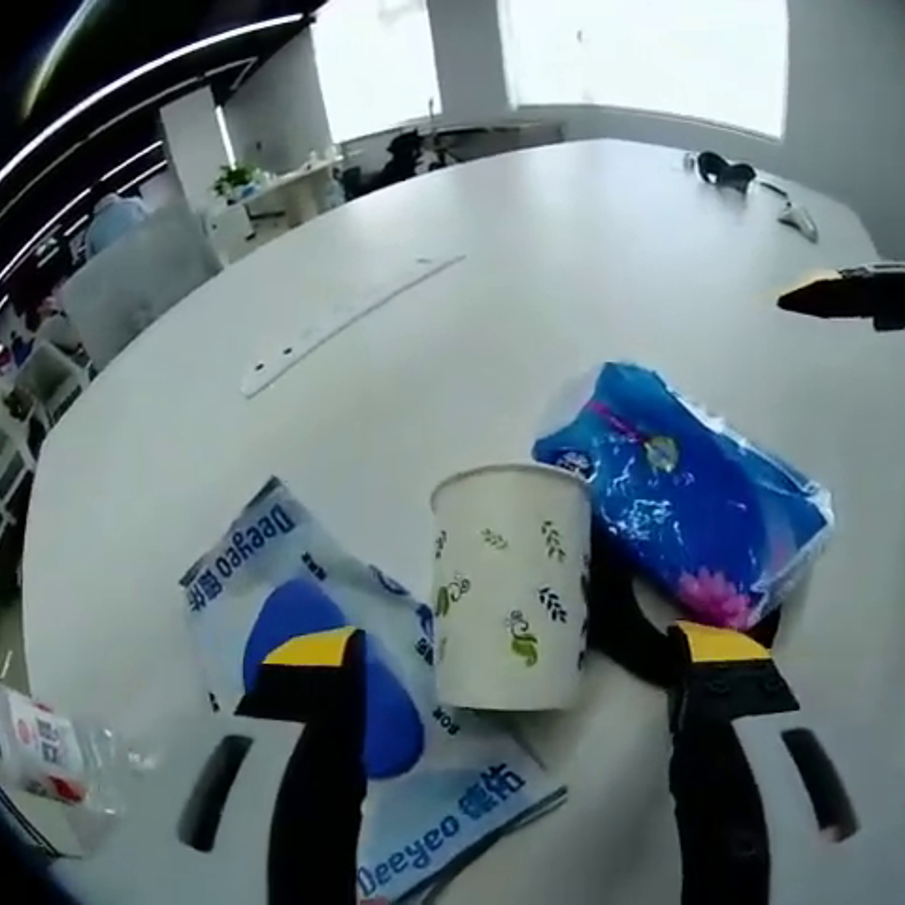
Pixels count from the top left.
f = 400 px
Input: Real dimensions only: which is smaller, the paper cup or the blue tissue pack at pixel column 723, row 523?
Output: paper cup
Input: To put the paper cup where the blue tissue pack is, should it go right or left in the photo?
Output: right
